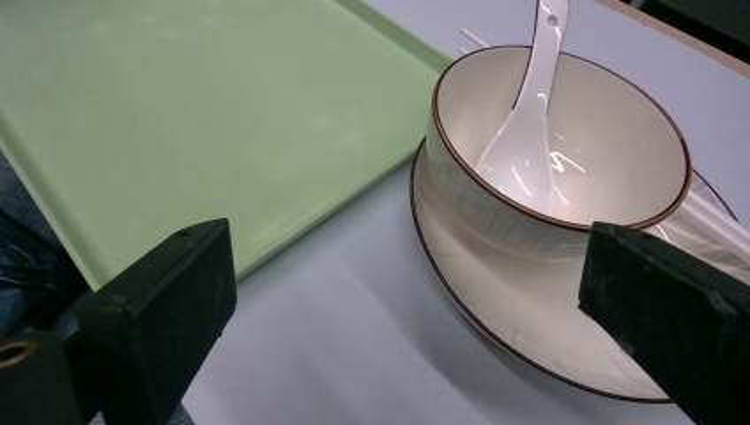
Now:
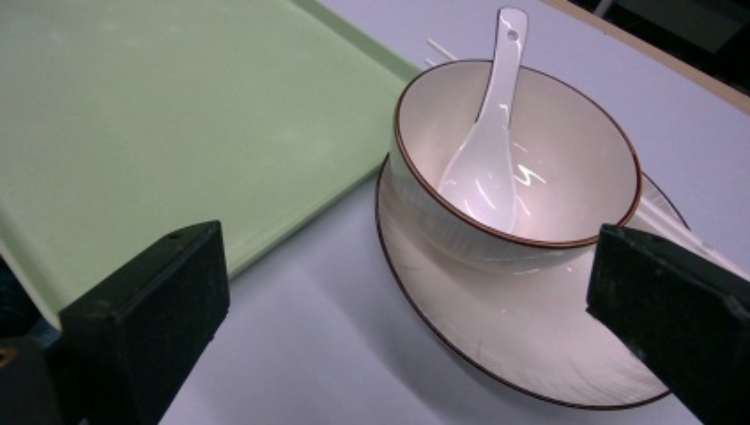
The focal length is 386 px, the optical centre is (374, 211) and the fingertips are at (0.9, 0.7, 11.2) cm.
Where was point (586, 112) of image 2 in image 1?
[630, 99]
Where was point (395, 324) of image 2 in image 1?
[429, 311]
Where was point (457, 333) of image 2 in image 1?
[492, 321]
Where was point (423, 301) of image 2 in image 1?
[459, 288]
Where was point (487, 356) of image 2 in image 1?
[523, 344]
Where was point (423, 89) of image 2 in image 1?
[460, 75]
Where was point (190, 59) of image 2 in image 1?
[226, 49]
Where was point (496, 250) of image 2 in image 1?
[536, 235]
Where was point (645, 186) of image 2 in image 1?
[693, 177]
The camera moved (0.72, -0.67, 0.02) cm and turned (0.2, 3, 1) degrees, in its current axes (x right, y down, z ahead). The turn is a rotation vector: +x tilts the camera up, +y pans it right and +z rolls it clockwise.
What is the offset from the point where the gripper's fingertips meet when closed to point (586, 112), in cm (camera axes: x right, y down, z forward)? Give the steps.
In image 1: (630, 99)
Lens distortion: small
Without the rotation = (630, 99) rotated by (-0.2, -3, -1) degrees = (600, 100)
Disparity in x = 600 - 586 = 14 px
Pixels from centre = 600 - 374 = 226 px
Depth = (focal length * move right - pixels from centre * move ahead) / disparity = (386 * 0.72 - 226 * 0.02) / 14 = (277.92 - 4.52) / 14 = 273.4 / 14 = 19.5 cm
Right of the camera = (x - centre x) * depth / focal length = (586 - 374) * 19.5 / 386 = 10.7 cm
Down from the camera = (y - centre y) * depth / focal length = (112 - 211) * 19.5 / 386 = -5.0 cm
From the fingertips = (right, down, depth) - fingertips = (10.7, -5.0, 19.5) - (0.9, 0.7, 11.2) = (9.8, -5.7, 8.3) cm
Would closing now pinch that exact spot? no
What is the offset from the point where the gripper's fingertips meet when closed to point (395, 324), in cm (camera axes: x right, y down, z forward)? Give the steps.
In image 1: (429, 311)
Lens distortion: small
Without the rotation = (429, 311) rotated by (-0.2, -3, -1) degrees = (410, 311)
Disparity in x = 410 - 395 = 15 px
Pixels from centre = 410 - 374 = 36 px
Depth = (focal length * move right - pixels from centre * move ahead) / disparity = (386 * 0.72 - 36 * 0.02) / 15 = (277.92 - 0.72) / 15 = 277.2 / 15 = 18.5 cm
Right of the camera = (x - centre x) * depth / focal length = (395 - 374) * 18.5 / 386 = 1.0 cm
Down from the camera = (y - centre y) * depth / focal length = (324 - 211) * 18.5 / 386 = 5.4 cm
From the fingertips = (right, down, depth) - fingertips = (1.0, 5.4, 18.5) - (0.9, 0.7, 11.2) = (0.1, 4.7, 7.3) cm
Would closing now pinch that exact spot? no
